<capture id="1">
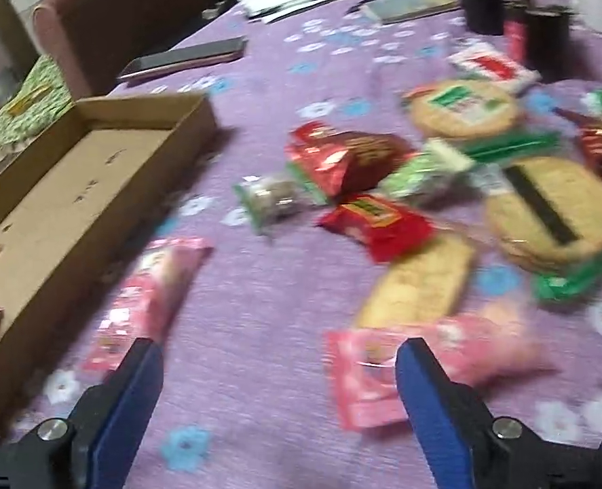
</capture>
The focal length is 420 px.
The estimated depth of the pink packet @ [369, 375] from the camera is 150 mm.
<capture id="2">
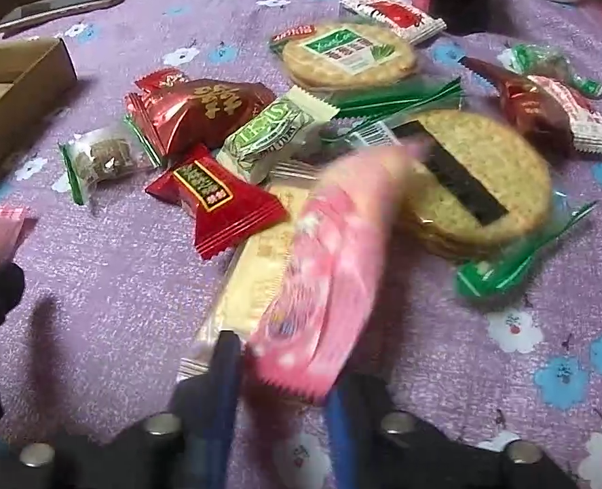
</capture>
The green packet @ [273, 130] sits 171 mm from the camera.
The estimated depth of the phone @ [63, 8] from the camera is 350 mm.
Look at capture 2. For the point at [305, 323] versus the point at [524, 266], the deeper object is the point at [524, 266].
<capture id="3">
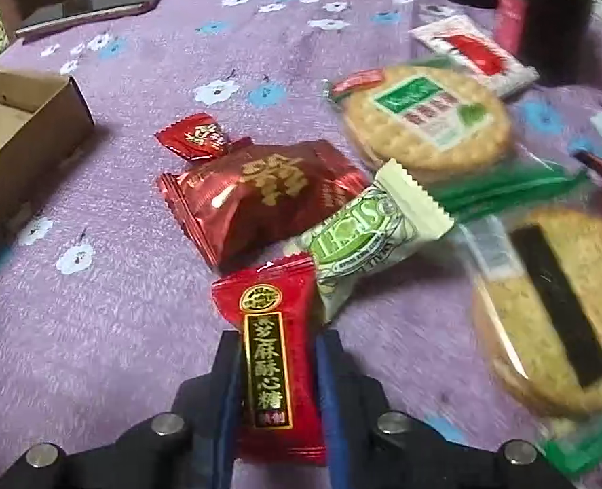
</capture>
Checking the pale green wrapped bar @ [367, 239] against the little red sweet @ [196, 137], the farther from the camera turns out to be the little red sweet.
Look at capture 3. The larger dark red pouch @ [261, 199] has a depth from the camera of 150 mm.
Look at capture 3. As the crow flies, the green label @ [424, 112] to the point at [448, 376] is 108 mm.
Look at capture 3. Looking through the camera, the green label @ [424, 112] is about 167 mm away.
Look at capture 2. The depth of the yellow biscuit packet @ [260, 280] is 141 mm.
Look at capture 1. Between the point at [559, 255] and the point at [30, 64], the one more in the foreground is the point at [559, 255].
